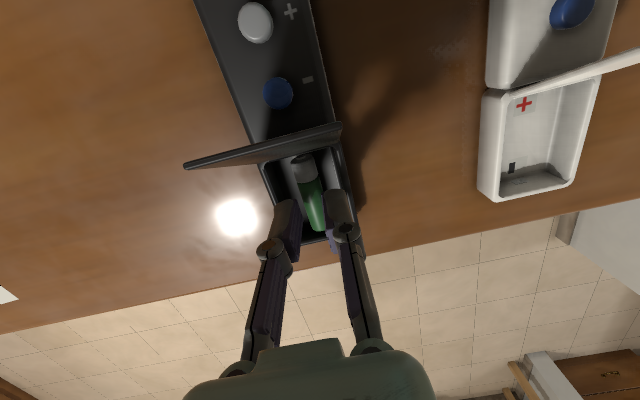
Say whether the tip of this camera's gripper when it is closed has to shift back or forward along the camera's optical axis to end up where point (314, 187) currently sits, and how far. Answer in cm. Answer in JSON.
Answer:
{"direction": "forward", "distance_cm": 1.9}

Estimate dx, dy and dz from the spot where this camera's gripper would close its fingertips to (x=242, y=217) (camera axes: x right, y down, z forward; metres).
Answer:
(-0.050, 0.001, 0.048)

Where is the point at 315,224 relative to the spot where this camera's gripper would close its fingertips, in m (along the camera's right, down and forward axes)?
(0.001, 0.004, 0.031)

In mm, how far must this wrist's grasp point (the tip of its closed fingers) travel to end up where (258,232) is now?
69

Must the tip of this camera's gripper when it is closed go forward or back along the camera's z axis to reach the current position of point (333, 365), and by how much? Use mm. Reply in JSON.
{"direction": "back", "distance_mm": 77}

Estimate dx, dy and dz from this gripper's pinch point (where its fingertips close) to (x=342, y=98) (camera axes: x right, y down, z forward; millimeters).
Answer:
(17, -68, 11)

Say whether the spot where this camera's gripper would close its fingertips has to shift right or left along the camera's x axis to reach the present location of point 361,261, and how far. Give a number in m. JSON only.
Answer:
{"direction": "right", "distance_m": 0.019}

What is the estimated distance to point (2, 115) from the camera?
139mm

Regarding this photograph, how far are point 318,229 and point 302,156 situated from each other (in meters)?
0.05

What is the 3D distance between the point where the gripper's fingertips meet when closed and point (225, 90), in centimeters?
8.6

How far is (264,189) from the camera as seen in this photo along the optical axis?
0.546 ft

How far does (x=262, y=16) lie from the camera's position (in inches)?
3.97

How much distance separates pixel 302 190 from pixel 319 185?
11 millimetres

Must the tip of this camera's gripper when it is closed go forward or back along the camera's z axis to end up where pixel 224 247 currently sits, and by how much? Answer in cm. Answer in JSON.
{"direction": "forward", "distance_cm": 6.0}

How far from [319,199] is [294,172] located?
22 millimetres

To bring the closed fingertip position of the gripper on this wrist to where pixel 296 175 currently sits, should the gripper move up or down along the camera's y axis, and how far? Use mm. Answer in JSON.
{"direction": "up", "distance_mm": 26}

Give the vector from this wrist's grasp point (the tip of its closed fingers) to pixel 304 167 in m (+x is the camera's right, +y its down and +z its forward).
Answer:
(-0.005, -0.030, 0.012)

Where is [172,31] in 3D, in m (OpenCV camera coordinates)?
(-0.072, -0.083, 0.123)

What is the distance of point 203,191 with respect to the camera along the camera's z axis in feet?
0.54

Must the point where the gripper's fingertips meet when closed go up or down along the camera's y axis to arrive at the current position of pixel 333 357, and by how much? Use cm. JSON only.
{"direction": "down", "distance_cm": 2.3}
